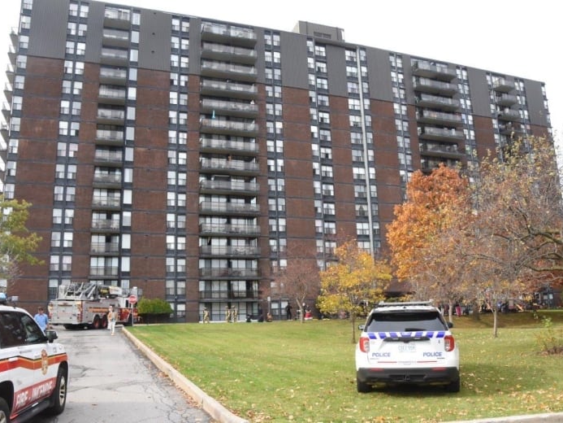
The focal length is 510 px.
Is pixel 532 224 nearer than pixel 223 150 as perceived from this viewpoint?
Yes

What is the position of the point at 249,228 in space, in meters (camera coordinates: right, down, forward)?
(-3.79, 2.04, 59.68)

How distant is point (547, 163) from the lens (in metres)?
16.7

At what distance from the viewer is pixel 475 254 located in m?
15.1

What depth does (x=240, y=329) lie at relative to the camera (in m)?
37.0

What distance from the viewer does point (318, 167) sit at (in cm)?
6466

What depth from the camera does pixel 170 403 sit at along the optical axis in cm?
947

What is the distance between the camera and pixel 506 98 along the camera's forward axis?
78815 millimetres

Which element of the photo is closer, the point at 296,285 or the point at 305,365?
the point at 305,365

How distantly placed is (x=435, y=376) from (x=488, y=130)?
7538cm

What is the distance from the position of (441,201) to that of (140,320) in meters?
31.0

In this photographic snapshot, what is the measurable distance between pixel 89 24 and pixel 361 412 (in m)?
61.6

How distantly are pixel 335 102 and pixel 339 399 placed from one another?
6207 centimetres

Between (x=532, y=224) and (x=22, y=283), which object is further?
(x=22, y=283)

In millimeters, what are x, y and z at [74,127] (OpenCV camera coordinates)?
(-22691, -9210, 56165)

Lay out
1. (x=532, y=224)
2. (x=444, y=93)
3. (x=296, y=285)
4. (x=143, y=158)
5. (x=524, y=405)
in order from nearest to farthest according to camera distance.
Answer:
(x=524, y=405) → (x=532, y=224) → (x=296, y=285) → (x=143, y=158) → (x=444, y=93)

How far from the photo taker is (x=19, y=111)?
54514 millimetres

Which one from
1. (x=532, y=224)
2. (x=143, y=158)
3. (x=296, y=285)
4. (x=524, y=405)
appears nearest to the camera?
(x=524, y=405)

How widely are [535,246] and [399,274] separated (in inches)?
996

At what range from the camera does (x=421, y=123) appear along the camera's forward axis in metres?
72.7

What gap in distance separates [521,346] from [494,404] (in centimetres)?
1133

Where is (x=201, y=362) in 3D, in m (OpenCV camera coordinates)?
(-2.41, 4.52, 15.35)

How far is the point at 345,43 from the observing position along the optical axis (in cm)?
7056
